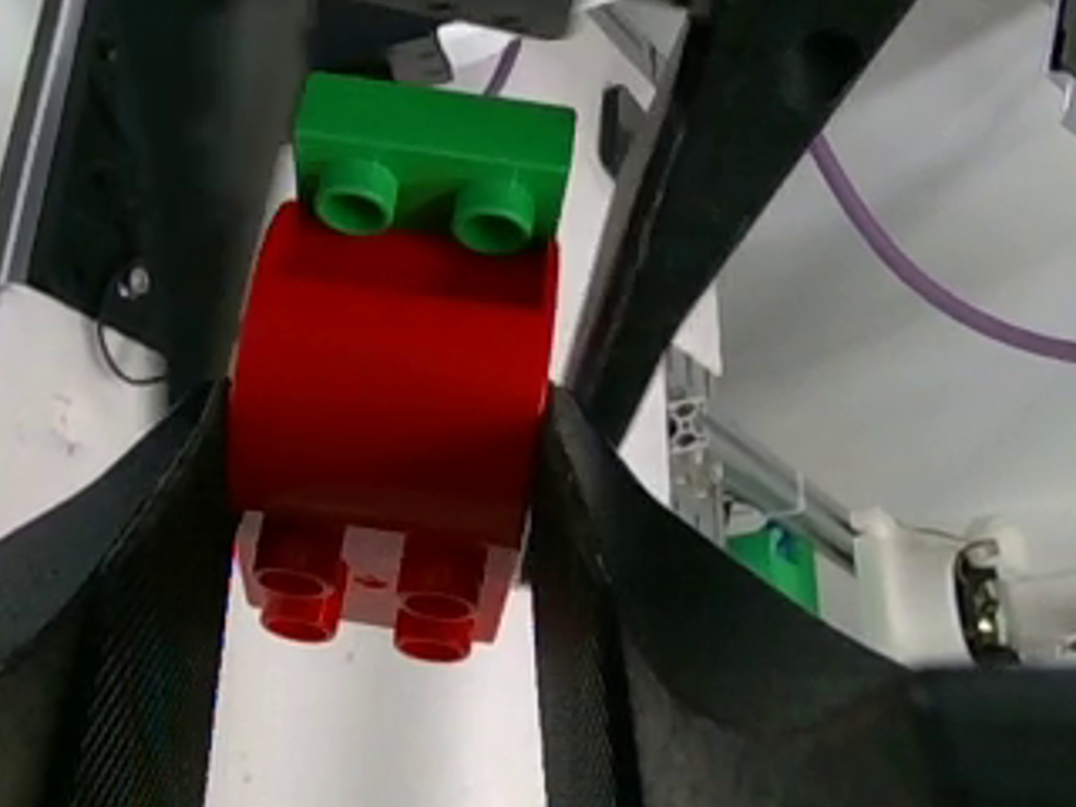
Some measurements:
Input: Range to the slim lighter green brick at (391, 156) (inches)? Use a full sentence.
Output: Relative to the camera, the slim lighter green brick at (391, 156) sits at a depth of 5.6 in.
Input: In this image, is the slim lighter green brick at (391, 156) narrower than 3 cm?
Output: yes
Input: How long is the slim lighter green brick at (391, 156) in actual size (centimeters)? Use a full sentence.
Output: Based on the photo, the length of the slim lighter green brick at (391, 156) is estimated at 2.9 cm.
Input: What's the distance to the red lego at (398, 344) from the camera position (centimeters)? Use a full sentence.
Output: The z-distance from the camera to the red lego at (398, 344) is 13.2 cm.
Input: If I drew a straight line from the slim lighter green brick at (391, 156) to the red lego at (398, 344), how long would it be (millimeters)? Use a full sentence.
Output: The segment joining the slim lighter green brick at (391, 156) and the red lego at (398, 344) has a length of 22 mm.
